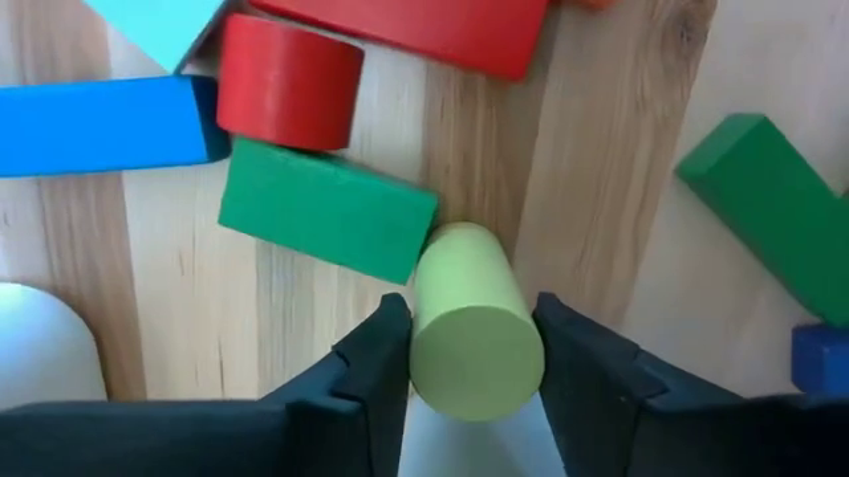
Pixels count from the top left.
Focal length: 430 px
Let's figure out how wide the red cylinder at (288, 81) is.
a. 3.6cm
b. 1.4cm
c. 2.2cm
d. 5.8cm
a

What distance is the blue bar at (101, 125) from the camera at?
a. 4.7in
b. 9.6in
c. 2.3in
a

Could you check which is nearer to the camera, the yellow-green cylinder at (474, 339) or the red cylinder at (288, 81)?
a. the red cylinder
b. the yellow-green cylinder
b

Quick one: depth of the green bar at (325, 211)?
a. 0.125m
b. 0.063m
a

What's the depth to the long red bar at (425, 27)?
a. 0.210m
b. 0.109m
b

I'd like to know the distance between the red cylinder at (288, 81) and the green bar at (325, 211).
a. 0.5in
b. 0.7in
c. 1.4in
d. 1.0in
c

